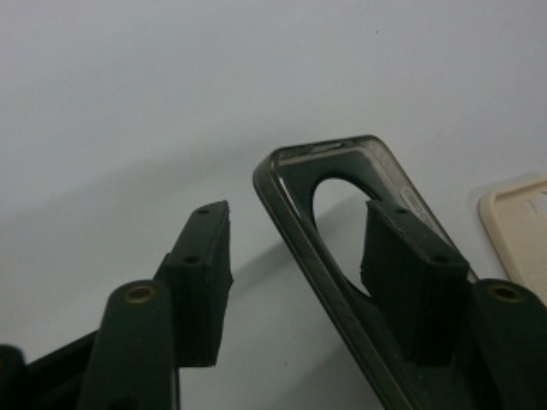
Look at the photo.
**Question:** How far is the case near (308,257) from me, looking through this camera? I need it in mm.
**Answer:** approximately 109 mm

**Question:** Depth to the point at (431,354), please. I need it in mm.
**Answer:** approximately 77 mm

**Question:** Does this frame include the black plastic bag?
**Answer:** no

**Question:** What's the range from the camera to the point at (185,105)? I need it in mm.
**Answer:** approximately 214 mm

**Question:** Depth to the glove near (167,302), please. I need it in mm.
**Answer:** not found

